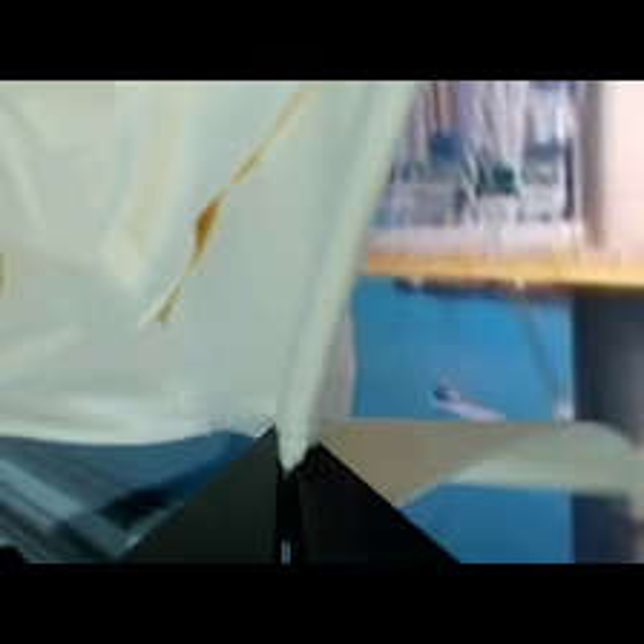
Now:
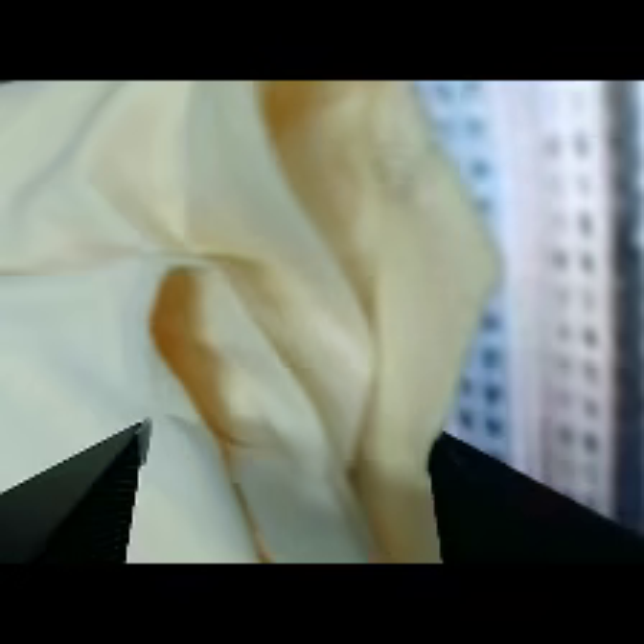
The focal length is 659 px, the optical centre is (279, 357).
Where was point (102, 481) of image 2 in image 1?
on the gripper
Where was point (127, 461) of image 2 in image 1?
on the gripper
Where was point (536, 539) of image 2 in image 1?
on the gripper
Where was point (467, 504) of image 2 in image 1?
on the gripper
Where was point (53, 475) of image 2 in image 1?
on the gripper
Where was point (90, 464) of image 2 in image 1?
on the gripper
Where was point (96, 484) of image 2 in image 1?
on the gripper
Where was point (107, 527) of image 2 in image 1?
on the gripper
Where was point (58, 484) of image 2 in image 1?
on the gripper
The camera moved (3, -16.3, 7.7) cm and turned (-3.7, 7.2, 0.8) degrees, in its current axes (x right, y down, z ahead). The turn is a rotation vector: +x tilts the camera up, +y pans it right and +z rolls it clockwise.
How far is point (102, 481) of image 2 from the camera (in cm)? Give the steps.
In image 1: it moves with the camera, so can't triangulate
Depth by eye ~ 15.8 cm
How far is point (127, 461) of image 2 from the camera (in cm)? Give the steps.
In image 1: it moves with the camera, so can't triangulate
Depth by eye ~ 17.6 cm
